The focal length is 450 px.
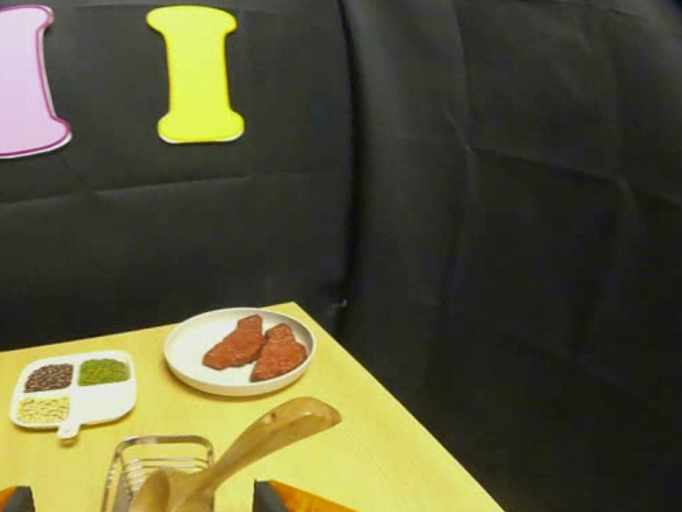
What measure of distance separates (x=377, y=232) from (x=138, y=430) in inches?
28.60

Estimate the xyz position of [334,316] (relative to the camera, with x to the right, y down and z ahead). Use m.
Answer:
(-0.014, 0.161, 1.045)

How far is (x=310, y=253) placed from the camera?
0.95 m

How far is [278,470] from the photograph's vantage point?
14.85 inches

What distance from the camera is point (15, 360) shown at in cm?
48.0

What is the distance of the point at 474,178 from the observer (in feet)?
2.89

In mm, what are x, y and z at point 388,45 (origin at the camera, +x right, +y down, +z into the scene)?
(165, -521, 893)

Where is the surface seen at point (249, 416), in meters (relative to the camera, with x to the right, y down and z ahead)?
(-0.092, 0.202, 0.452)

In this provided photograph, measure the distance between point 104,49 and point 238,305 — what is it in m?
0.61

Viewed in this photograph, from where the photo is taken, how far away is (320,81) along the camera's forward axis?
0.88 metres

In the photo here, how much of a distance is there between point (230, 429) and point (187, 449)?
0.442 feet

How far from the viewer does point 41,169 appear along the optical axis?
567 mm

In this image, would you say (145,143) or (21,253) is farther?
(145,143)

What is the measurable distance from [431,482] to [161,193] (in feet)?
2.13

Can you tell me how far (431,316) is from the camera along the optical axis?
972 millimetres

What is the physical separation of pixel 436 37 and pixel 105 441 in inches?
40.15

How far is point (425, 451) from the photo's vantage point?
428 millimetres

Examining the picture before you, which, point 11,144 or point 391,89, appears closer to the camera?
point 11,144

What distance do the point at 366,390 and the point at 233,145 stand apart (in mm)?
540

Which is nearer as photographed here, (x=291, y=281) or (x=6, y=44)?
(x=6, y=44)

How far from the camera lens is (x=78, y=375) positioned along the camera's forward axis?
45.9 centimetres

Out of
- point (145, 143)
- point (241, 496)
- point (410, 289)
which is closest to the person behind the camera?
point (241, 496)

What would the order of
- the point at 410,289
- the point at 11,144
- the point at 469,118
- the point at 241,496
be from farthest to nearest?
the point at 410,289 > the point at 469,118 > the point at 11,144 > the point at 241,496
